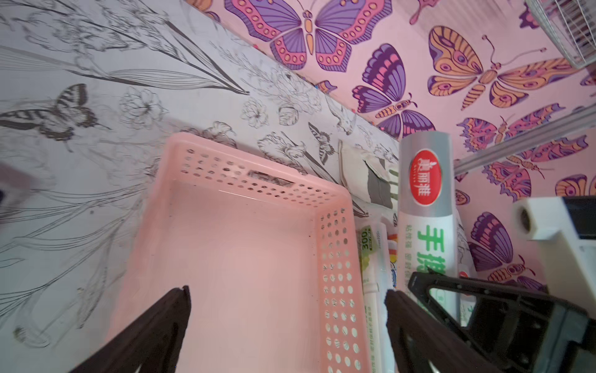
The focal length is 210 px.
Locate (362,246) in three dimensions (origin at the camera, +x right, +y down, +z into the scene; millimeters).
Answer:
(135, 109, 383)

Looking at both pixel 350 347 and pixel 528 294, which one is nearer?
pixel 528 294

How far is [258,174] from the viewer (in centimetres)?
27.0

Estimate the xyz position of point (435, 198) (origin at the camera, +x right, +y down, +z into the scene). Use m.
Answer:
(0.145, 0.015, 0.206)

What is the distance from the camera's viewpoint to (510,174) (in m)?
0.655

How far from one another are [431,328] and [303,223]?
0.924 ft

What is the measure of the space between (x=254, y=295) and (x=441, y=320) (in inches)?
7.83

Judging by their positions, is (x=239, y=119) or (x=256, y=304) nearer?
(x=256, y=304)

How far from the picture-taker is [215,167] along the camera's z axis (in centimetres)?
25.3

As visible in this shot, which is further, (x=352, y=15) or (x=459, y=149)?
(x=459, y=149)

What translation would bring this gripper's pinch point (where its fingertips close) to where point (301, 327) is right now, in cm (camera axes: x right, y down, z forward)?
(1.8, 13.5, 19.1)

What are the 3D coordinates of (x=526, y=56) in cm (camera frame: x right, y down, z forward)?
(52.1, -25.9, 45.6)

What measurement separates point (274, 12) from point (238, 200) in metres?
0.378

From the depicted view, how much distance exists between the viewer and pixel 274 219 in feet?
1.070

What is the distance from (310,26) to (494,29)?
1.216ft

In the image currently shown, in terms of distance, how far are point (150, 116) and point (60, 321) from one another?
0.740ft

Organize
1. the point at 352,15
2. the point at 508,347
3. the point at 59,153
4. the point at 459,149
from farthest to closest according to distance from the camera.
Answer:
the point at 459,149 → the point at 352,15 → the point at 59,153 → the point at 508,347

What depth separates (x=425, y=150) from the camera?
21.5 centimetres

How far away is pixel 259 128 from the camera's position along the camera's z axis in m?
0.379

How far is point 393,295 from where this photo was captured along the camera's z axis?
93 millimetres

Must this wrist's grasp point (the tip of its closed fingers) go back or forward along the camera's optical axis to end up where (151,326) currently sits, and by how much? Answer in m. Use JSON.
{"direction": "back", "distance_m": 0.025}

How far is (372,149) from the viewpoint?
0.558 m

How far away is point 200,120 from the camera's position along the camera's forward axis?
323 mm

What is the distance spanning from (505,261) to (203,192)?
841 mm

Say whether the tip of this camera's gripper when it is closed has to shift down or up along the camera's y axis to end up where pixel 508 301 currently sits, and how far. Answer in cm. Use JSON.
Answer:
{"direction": "down", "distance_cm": 3.4}

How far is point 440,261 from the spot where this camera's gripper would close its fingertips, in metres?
0.179

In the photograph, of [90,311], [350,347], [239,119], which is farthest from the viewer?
[239,119]
